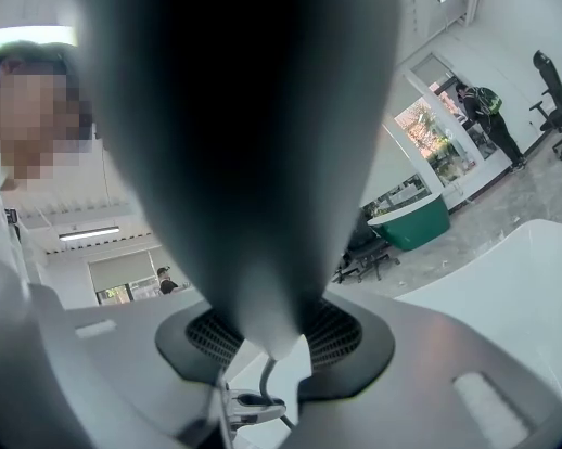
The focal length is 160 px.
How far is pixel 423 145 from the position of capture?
7.162 feet

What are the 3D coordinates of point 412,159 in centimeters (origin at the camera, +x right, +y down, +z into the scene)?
(242.2, -109.5, 235.4)

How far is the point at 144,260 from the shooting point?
12.369 ft

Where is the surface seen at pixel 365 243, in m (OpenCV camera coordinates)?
(1.379, 0.338, 2.547)

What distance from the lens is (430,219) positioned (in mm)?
1928

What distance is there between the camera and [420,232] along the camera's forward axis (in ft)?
6.75

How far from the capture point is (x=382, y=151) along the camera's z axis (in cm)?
270.5

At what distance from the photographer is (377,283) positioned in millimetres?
2026

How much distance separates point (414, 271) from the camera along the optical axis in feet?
5.54

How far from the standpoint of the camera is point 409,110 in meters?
2.11

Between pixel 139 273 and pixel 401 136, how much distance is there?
22.487 ft

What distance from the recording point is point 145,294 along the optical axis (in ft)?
11.44

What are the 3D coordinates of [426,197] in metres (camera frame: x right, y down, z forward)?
(2.432, -0.360, 2.172)
